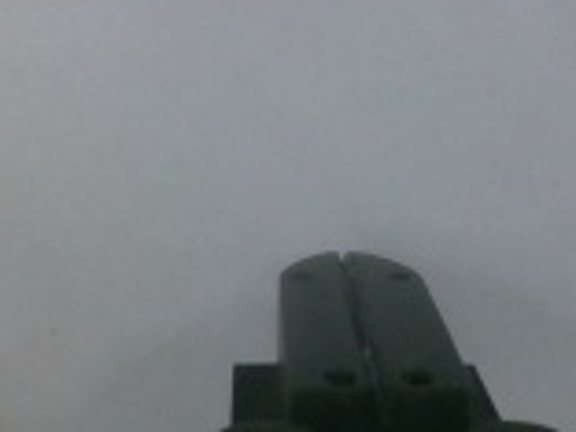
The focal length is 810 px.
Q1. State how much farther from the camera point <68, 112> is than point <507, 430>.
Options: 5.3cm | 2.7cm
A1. 5.3cm

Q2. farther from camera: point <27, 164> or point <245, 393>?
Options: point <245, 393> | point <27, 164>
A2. point <27, 164>

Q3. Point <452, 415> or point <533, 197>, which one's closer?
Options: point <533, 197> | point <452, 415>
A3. point <452, 415>

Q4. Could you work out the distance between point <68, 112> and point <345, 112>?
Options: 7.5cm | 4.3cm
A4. 4.3cm

